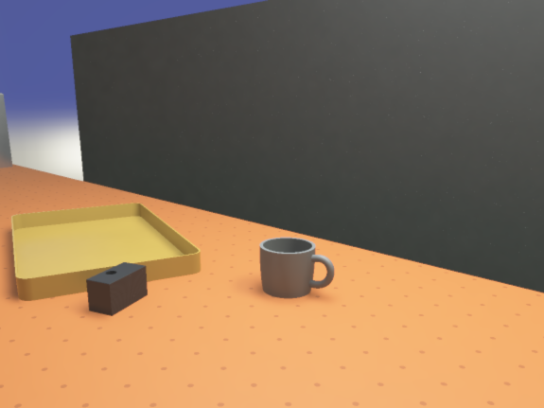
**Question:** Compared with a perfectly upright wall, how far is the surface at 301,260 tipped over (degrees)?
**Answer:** Roughly 1 deg

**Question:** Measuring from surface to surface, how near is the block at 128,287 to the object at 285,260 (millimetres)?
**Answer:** Roughly 148 mm

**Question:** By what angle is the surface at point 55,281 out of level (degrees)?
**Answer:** Roughly 90 deg

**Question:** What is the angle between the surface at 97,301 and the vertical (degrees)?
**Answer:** Roughly 0 deg

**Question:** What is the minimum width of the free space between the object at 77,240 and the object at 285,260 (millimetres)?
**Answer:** Roughly 105 mm

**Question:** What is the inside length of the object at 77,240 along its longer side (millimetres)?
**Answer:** Roughly 382 mm

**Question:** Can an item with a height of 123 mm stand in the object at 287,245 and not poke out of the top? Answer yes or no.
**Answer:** No

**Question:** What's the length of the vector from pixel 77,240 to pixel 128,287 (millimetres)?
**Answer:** Roughly 318 mm

